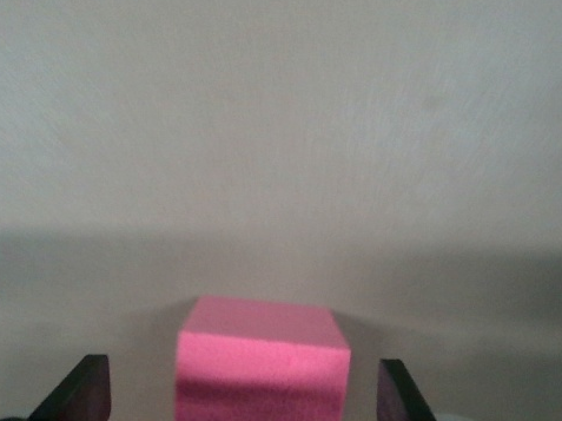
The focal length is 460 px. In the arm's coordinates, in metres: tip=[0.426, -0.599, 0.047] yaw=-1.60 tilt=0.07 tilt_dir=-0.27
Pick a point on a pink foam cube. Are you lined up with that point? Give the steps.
Pink foam cube: at (260, 366)
Where the gripper would land: (244, 381)
Error right in the picture ≈ 0.006 m
Error up in the picture ≈ 0.010 m
Picture right, in the arm's axes = (cos(yaw), sin(yaw)) = (cos(-1.60), sin(-1.60)) = (-0.029, -1.000)
Picture up, in the arm's axes = (-sin(yaw), cos(yaw)) = (1.000, -0.029)
Move = error right × picture right + error up × picture up = 0.006 × (-0.029, -1.000) + 0.010 × (1.000, -0.029) = (0.010, -0.006) m
New position = tip + move = (0.426, -0.599) + (0.010, -0.006) = (0.436, -0.605) m
Distance to move = √(0.010² + (-0.006)²) = 0.012 m
Lined up (within 0.02 m)? 0.012 < 0.02, so yes
